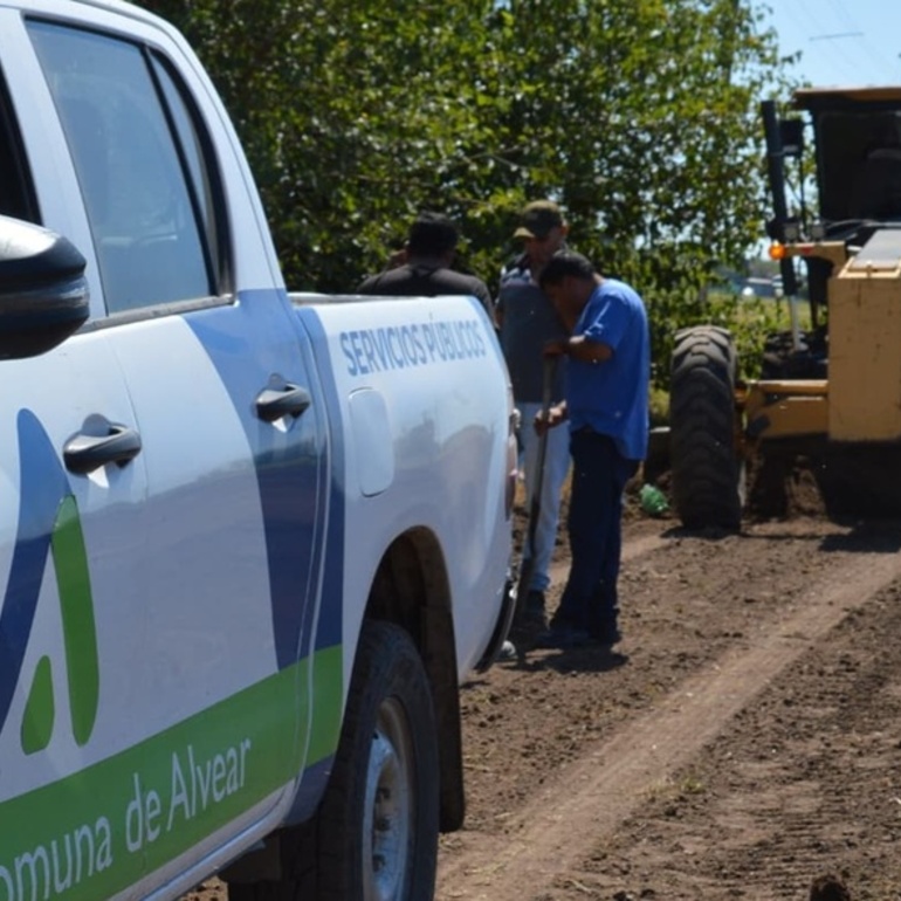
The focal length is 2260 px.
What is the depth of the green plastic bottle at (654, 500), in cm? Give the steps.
Edge pixels: (652, 484), (652, 517)
Physical span: about 21.3 cm
Span in the image = 517 - 484 = 33 px
Depth = focal length * physical span / span in the image = 2260 * 21.3 / 33 = 1458.7 cm
